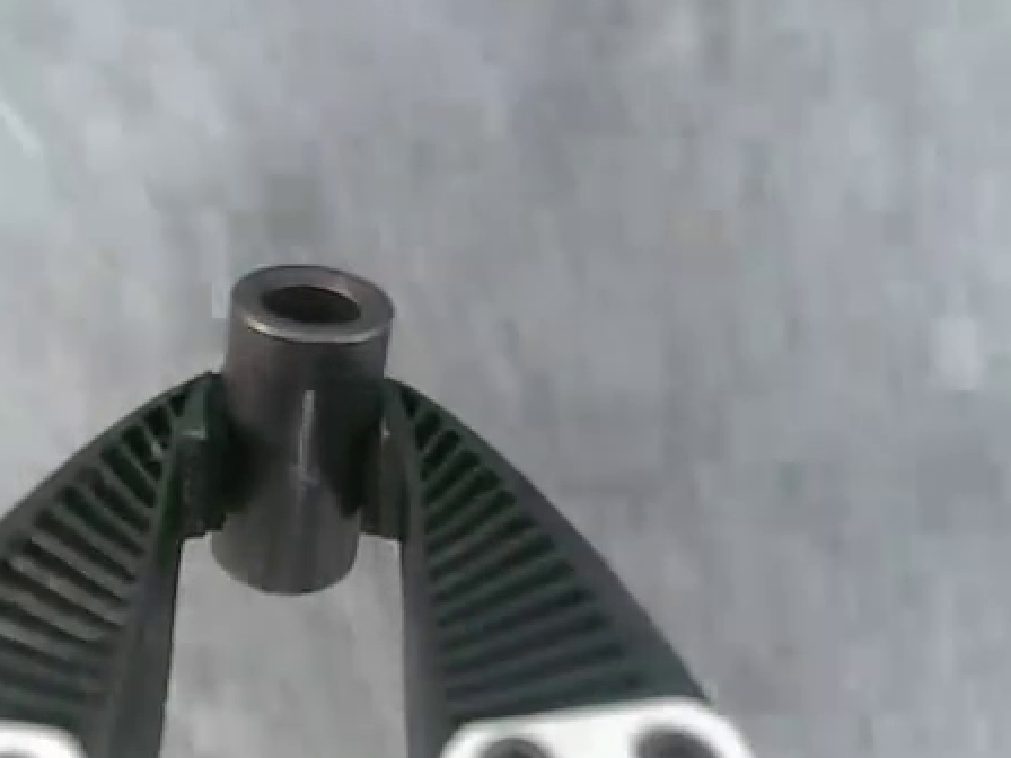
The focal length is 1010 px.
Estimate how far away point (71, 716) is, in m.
0.08
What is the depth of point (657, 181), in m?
0.16
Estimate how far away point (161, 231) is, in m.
0.16
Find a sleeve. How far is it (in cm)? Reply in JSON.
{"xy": [305, 382], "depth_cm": 11.0}
